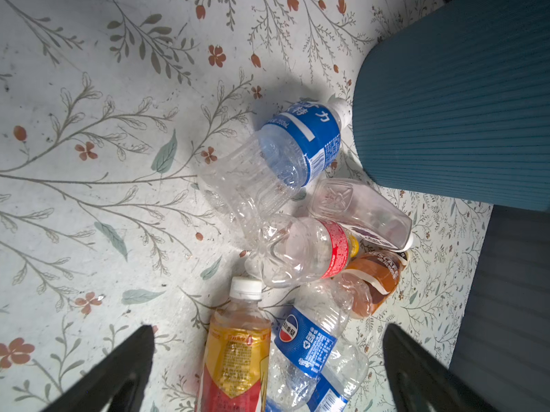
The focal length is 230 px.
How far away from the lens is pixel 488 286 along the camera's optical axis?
2.193ft

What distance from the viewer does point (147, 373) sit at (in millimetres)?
89

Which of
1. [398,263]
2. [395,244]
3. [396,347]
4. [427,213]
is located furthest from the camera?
[427,213]

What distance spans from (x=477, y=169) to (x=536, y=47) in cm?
8.9

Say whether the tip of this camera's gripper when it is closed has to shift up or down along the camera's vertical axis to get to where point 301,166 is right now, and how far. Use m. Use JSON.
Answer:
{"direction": "up", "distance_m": 0.081}

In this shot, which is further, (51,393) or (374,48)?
(374,48)

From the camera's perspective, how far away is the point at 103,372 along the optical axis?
67 mm

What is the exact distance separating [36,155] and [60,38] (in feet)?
0.236

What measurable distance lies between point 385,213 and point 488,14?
17.5cm

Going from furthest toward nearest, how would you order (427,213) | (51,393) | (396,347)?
1. (427,213)
2. (51,393)
3. (396,347)

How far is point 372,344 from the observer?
406mm

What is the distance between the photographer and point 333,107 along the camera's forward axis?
0.224 meters

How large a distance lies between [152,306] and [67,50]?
18.4 cm

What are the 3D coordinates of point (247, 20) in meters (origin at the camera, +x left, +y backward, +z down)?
(0.026, -0.211, -0.159)

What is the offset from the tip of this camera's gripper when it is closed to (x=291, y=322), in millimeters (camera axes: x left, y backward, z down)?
(-22, -158, 67)

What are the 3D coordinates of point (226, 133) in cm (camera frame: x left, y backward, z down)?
(4.5, -21.3, -6.3)

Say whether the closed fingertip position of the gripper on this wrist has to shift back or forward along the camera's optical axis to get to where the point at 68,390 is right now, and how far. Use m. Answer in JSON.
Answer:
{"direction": "back", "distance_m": 0.033}

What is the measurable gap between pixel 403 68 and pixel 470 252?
1.921 ft

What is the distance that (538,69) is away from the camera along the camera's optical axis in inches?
6.60

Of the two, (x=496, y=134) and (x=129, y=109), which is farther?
(x=496, y=134)

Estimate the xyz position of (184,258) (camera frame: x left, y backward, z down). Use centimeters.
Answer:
(8.2, -20.5, 4.4)

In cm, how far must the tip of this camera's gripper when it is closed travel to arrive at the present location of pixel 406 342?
5.1

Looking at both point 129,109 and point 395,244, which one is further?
point 395,244

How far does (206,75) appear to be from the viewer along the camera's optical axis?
0.647ft

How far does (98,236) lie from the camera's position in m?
0.167

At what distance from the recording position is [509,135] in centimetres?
18.9

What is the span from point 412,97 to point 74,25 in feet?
0.946
